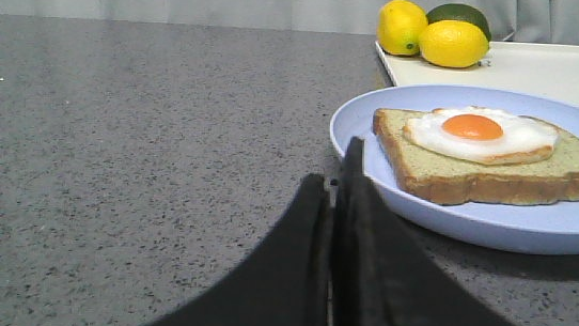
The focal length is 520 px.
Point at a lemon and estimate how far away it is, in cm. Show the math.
Location: (402, 21)
Edges: (398, 55), (405, 0)
Apparent size = √((405 − 398)² + (55 − 0)²) = 55 px
True size ≈ 7.1 cm
Distance = focal length × true size / apparent size = 520 × 7.1 / 55 = 67.1 cm
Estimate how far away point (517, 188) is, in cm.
31.9
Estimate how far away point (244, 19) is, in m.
0.769
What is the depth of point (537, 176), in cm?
32.1
